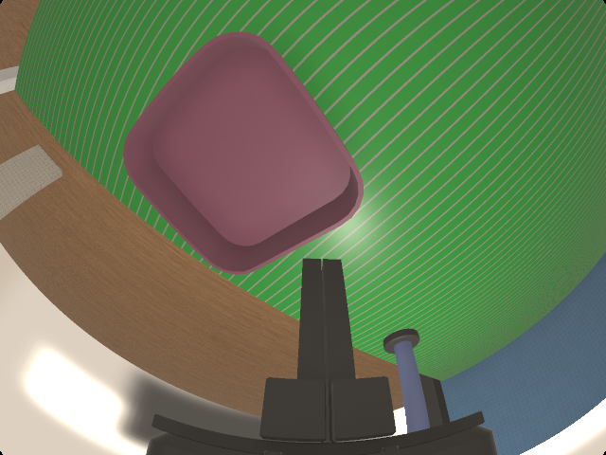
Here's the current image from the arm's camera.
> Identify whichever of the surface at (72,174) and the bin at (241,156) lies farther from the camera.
The surface at (72,174).
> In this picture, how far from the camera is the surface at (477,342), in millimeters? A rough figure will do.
534 millimetres.
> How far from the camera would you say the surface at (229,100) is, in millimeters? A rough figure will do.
234 millimetres.
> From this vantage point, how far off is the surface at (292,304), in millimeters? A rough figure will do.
420 millimetres.
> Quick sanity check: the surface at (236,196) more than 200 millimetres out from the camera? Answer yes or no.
Yes.
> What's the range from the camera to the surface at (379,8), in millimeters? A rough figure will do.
169 millimetres.
